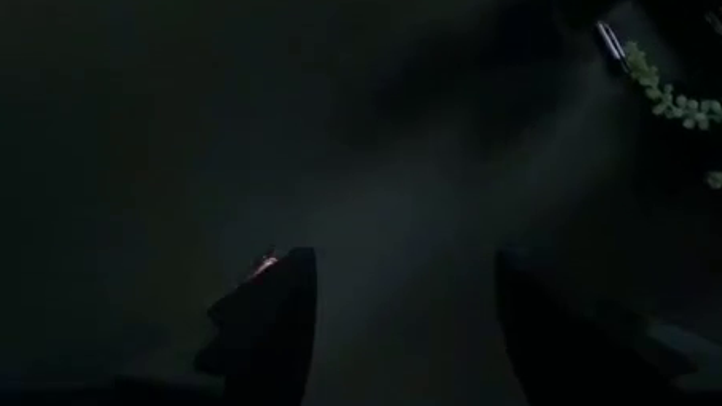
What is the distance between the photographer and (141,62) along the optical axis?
0.769 ft

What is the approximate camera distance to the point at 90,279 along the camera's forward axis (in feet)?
0.653

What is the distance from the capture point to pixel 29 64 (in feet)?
0.696

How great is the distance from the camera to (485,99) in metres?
0.329

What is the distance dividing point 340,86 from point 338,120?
21mm

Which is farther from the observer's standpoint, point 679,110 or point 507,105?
point 679,110

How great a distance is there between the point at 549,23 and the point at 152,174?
0.311 m

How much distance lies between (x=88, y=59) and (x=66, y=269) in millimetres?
94

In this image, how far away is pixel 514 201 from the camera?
313 millimetres

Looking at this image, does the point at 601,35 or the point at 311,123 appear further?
the point at 601,35

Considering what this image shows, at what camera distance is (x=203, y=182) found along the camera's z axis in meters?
0.231

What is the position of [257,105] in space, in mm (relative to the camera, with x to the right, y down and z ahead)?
(-52, -48, 255)

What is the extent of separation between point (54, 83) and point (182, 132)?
0.055 metres

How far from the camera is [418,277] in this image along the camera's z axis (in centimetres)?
26.6

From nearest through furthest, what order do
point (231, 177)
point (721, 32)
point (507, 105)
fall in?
point (231, 177), point (507, 105), point (721, 32)

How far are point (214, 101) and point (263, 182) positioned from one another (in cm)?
4.6

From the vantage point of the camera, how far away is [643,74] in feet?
1.315

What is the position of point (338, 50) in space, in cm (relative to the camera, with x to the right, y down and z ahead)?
(-1.3, -8.6, 28.8)

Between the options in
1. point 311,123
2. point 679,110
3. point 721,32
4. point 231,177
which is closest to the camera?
point 231,177

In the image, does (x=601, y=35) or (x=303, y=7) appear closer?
(x=303, y=7)

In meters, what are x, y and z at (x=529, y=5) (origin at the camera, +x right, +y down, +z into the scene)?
(0.127, -0.149, 0.383)

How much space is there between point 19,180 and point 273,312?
0.572ft

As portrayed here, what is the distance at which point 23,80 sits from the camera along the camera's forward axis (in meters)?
0.209
